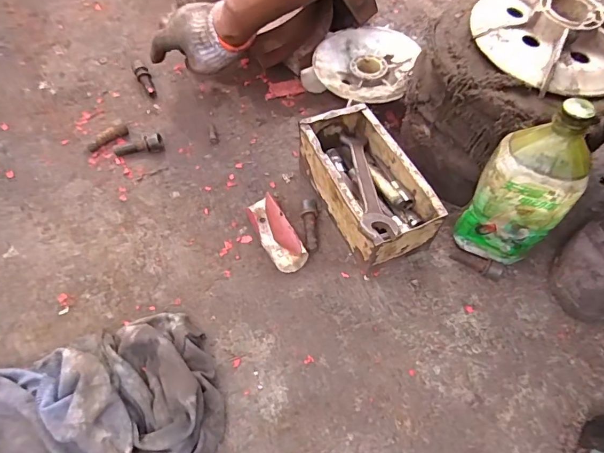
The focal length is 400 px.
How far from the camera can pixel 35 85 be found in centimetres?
68.5

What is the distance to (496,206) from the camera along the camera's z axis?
44.0 centimetres

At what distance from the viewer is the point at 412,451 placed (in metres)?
0.41

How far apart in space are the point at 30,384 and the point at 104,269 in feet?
0.51

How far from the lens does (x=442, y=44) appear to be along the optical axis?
52.5cm

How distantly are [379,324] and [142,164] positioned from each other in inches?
16.34

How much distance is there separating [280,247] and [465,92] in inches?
11.37

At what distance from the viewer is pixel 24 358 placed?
459 mm

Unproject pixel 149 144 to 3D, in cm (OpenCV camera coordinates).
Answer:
(-22.5, -11.9, 61.0)

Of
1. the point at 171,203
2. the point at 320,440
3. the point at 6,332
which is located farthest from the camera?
the point at 171,203

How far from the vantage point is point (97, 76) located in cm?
70.2

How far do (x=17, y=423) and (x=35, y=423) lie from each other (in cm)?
2.1

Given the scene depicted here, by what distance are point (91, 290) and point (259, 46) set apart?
1.381ft

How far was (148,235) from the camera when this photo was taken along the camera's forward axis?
55.1cm

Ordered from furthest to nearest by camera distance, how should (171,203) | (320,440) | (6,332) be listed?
(171,203) → (6,332) → (320,440)

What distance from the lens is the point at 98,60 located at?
0.72 m

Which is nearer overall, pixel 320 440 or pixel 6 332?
pixel 320 440

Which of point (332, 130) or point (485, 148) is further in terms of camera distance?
point (332, 130)

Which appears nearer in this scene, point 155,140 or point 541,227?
point 541,227

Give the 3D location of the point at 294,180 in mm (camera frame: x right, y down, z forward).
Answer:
(-11, -65, 592)

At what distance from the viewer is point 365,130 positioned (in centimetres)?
58.7

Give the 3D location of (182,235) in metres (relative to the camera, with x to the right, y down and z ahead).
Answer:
(-0.163, 0.014, 0.550)

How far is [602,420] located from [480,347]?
5.22 inches
